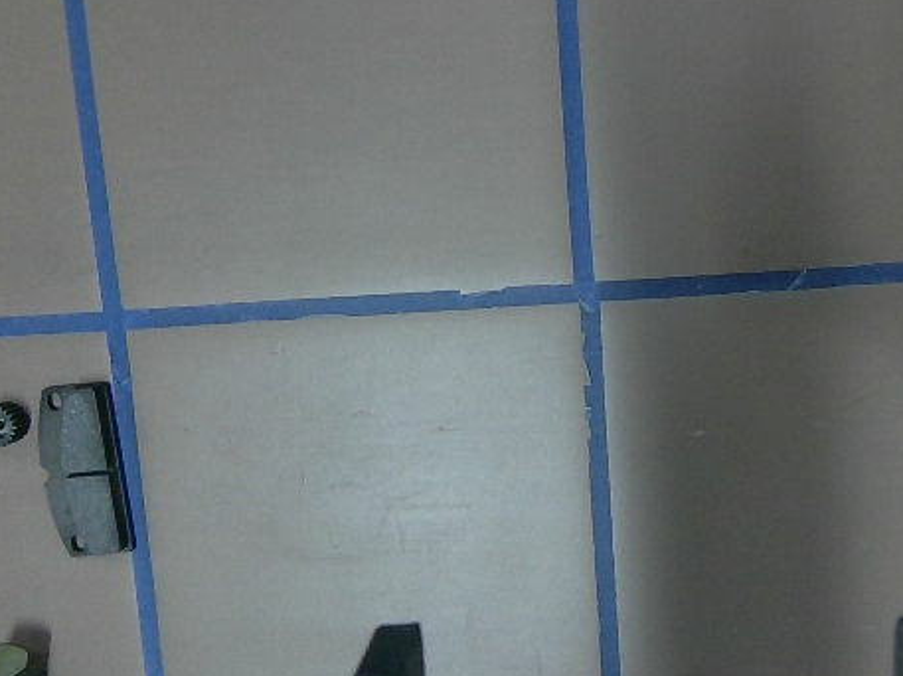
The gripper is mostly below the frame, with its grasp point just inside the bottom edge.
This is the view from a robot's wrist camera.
What's the spacing between the jaw tips and the small black toothed bearing gear? Measure in metres.
=> 0.429 m
